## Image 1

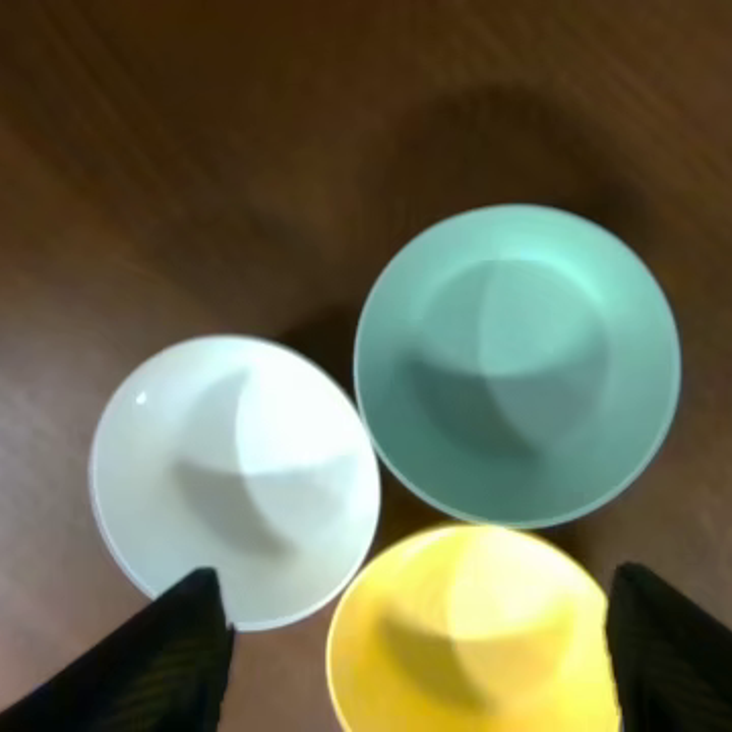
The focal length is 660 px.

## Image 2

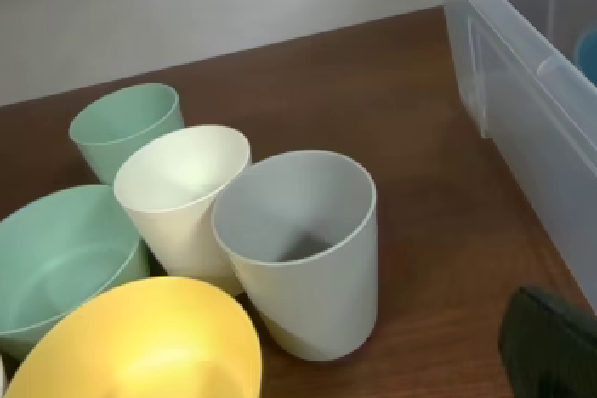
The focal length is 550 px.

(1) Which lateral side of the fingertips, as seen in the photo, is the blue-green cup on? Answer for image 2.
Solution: left
